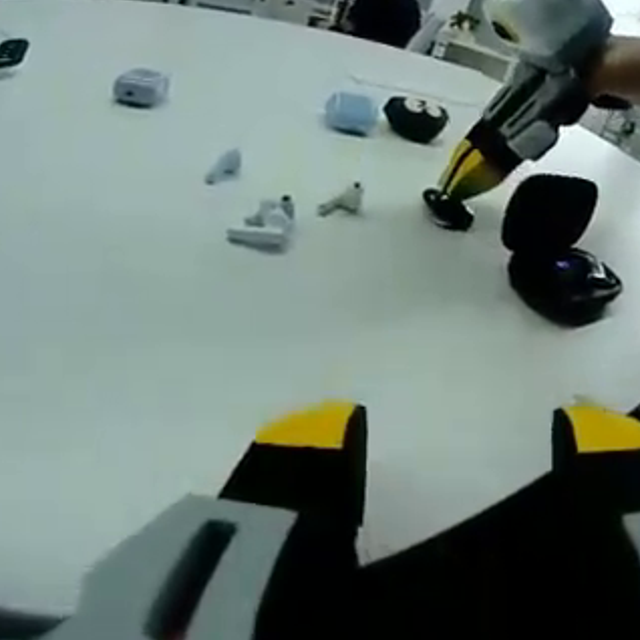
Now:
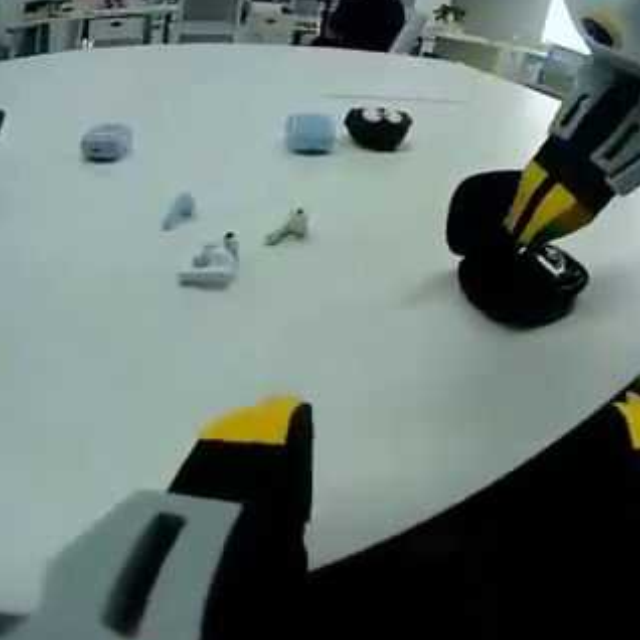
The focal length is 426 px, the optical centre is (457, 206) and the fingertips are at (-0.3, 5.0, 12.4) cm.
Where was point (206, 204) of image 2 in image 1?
[249, 165]
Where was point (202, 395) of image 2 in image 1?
[253, 367]
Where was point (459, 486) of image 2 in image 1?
[504, 483]
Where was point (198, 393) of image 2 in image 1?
[248, 364]
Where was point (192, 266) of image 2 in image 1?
[244, 225]
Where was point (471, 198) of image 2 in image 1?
[532, 194]
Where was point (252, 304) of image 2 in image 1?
[305, 274]
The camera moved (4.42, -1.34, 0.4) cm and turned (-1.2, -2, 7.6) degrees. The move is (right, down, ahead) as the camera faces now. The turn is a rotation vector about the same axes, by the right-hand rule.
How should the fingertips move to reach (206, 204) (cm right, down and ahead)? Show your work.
In image 1: (249, 165)
Lens distortion: too large to triangulate
Depth ≈ 27.2 cm
Right of the camera ≈ -18.3 cm
Down from the camera ≈ -0.2 cm
From the fingertips = (right, down, depth) - fingertips = (-18.3, -0.2, 27.2) - (-0.3, 5.0, 12.4) = (-18.0, -5.2, 14.8) cm
Between the fingers? no
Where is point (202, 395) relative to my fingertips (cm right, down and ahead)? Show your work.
In image 1: (253, 367)
Lens distortion: too large to triangulate
Depth ≈ 14.2 cm
Right of the camera ≈ -10.7 cm
Down from the camera ≈ 7.9 cm
From the fingertips = (right, down, depth) - fingertips = (-10.7, 7.9, 14.2) - (-0.3, 5.0, 12.4) = (-10.4, 2.9, 1.8) cm
Between the fingers? no
